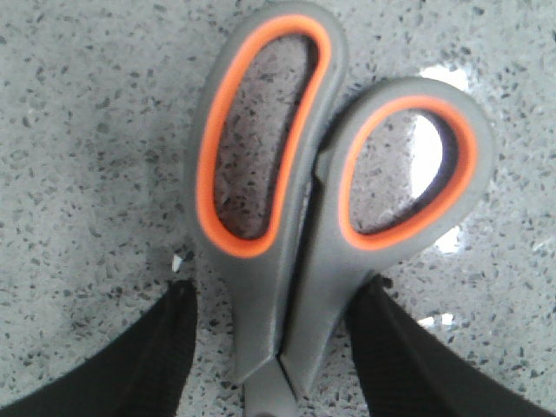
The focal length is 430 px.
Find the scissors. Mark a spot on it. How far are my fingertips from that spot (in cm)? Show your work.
Where the fingertips would meet: pixel (277, 312), depth: about 11.6 cm
Scissors: pixel (317, 254), depth: about 11.7 cm
Forward = object depth - fingertip depth = 11.7 - 11.6 = 0.1 cm
Right of the fingertips: about 1.1 cm
Down from the fingertips: about -1.6 cm
Total distance = sqrt(forward^2 + right^2 + down^2) = sqrt(0.1^2 + 1.1^2 + (-1.6)^2) = 1.9 cm
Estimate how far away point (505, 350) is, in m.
0.12
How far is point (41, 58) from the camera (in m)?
0.12
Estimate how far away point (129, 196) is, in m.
0.13
